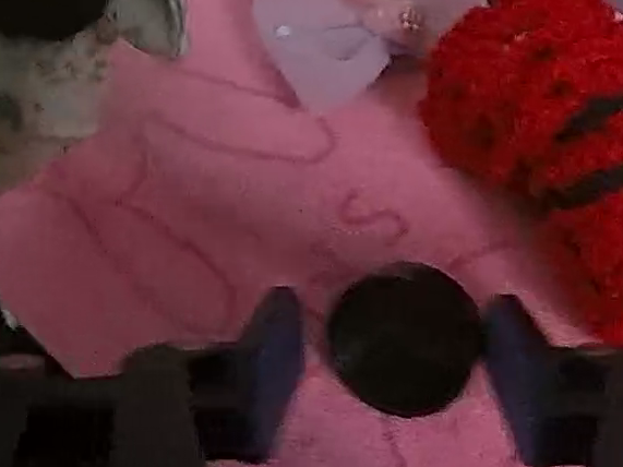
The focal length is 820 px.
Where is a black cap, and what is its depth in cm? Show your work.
Pixel: (404, 340)
Endpoints: (334, 302), (472, 374)
Size in the image = sqrt((472 - 334)**2 + (374 - 302)**2) = 156 px
Actual size ~ 2.9 cm
Depth = focal length * actual size / size in the image = 820 * 2.9 / 156 = 15.2 cm
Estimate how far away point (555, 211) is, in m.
0.166
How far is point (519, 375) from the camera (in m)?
0.102
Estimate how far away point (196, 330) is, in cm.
16.0
